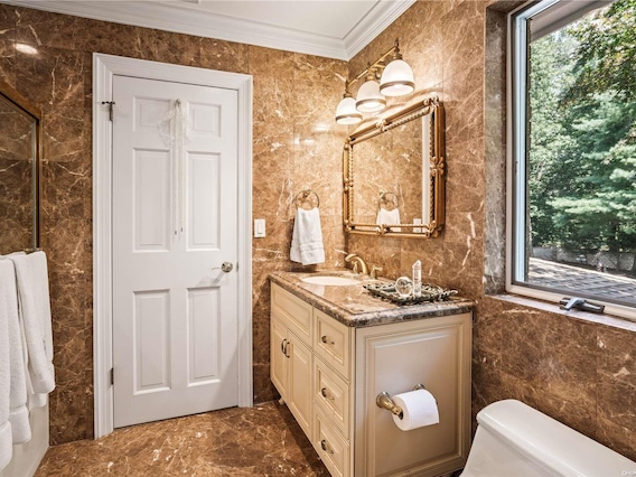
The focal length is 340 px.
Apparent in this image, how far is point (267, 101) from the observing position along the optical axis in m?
2.31

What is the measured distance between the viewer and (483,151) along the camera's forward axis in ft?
4.87

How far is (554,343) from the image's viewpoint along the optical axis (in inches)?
48.7

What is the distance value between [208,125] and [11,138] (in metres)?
1.01

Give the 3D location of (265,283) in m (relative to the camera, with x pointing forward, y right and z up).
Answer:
(2.34, -0.36, -0.31)

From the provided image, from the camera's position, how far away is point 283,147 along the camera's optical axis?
2357 mm

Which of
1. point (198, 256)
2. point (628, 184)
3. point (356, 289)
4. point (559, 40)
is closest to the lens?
point (628, 184)

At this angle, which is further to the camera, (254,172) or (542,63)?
(254,172)

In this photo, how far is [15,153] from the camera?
5.05 feet

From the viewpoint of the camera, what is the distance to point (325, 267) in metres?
2.51

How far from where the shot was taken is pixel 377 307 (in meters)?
1.40

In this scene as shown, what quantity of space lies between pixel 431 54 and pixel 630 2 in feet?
2.56

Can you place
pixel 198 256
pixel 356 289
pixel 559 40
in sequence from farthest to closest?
pixel 198 256 → pixel 356 289 → pixel 559 40

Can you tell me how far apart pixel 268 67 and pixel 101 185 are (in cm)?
130

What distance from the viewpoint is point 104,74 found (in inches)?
76.4

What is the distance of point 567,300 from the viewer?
1.26 meters

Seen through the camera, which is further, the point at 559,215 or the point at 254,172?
the point at 254,172

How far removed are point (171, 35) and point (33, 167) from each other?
1.12m

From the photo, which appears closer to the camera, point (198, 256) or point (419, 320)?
point (419, 320)

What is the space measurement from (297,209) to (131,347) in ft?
4.44

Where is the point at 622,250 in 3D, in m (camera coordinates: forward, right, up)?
(1.17, 0.99, -0.04)

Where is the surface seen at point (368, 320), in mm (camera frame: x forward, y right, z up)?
(1298, 189, -309)

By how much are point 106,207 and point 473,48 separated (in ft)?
6.75
